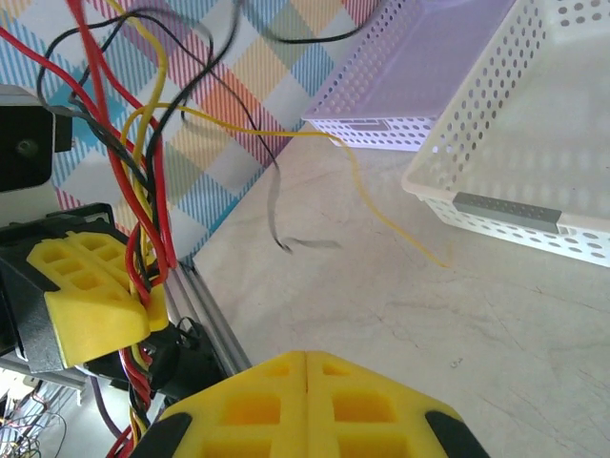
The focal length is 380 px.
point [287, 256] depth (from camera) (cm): 55
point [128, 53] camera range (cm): 60
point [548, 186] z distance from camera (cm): 35
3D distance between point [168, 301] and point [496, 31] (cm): 66
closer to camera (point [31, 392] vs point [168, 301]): point [168, 301]
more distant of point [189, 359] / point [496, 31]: point [189, 359]
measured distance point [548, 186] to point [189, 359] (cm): 45
